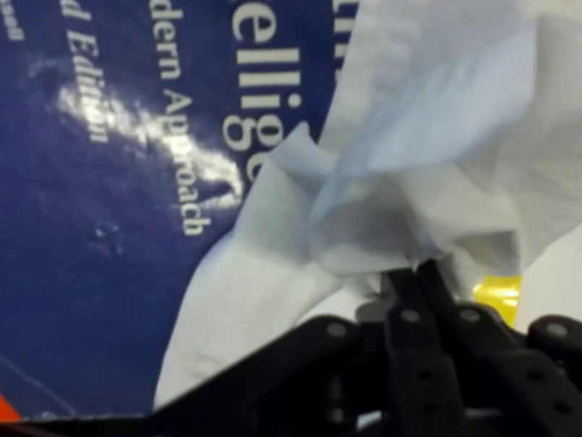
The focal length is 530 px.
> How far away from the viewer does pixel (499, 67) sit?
About 12.9 centimetres
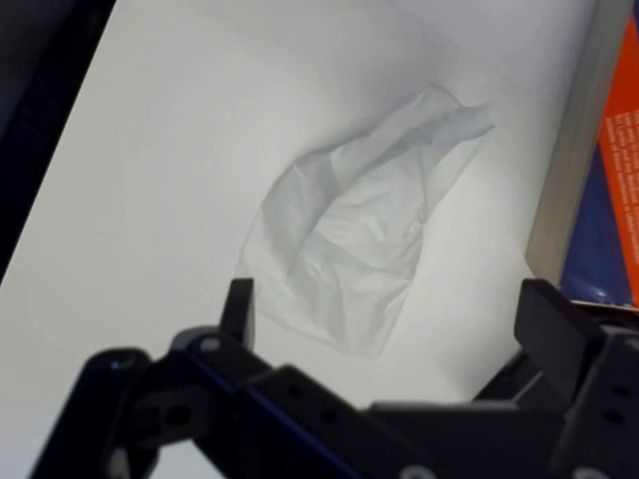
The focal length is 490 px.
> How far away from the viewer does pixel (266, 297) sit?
About 35.3 centimetres
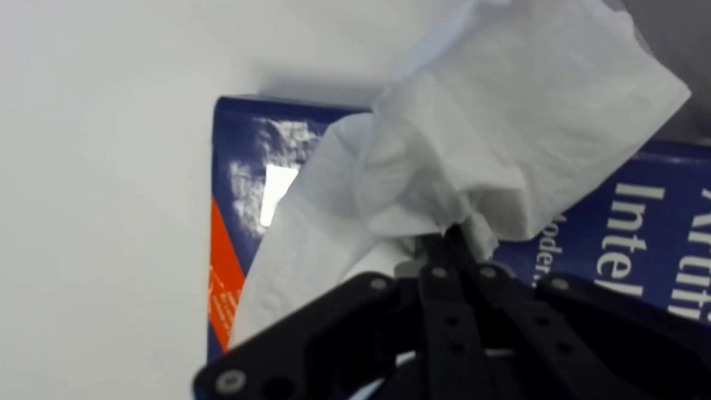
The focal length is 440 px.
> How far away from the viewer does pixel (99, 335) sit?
About 27.2 centimetres
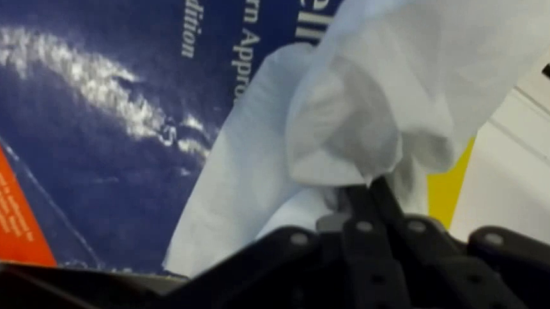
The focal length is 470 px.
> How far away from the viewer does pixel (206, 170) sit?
About 20.1 centimetres
